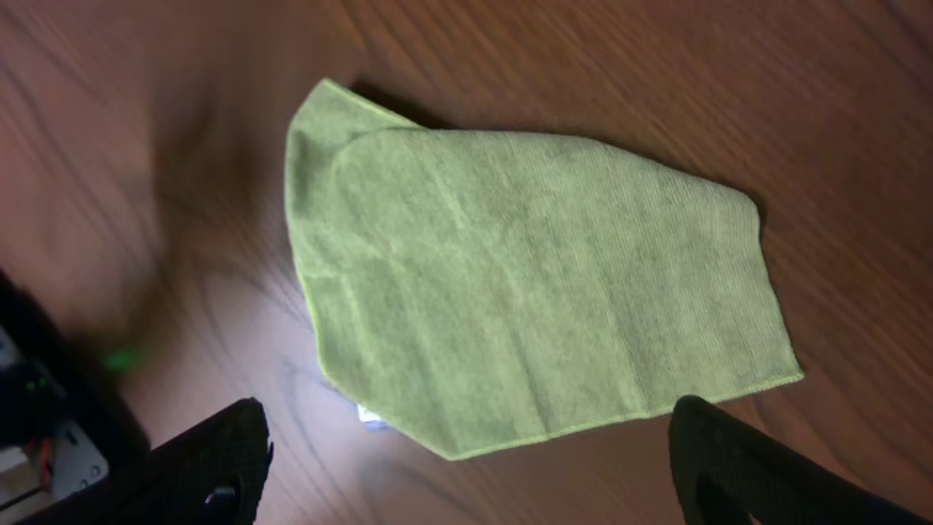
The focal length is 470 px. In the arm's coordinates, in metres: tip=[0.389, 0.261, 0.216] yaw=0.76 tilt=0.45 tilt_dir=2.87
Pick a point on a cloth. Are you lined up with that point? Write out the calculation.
Cloth: pixel (532, 274)
Where the gripper would land: (545, 301)
Offset right in the image ≈ -0.007 m
Offset up in the image ≈ 0.017 m
Image right, in the arm's axes = (cos(yaw), sin(yaw)) = (cos(0.76), sin(0.76)) = (0.725, 0.689)
Image up, in the arm's axes = (-sin(yaw), cos(yaw)) = (-0.689, 0.725)
Move = offset right * image right + offset up * image up = -0.007 * (0.725, 0.689) + 0.017 * (-0.689, 0.725) = (-0.017, 0.008) m
Goal = tip + move = (0.389, 0.261) + (-0.017, 0.008) = (0.372, 0.269) m
Length of the move = sqrt((-0.017)^2 + 0.008^2) = 0.019 m
Lined up (within 0.02 m)? 0.019 < 0.02, so yes
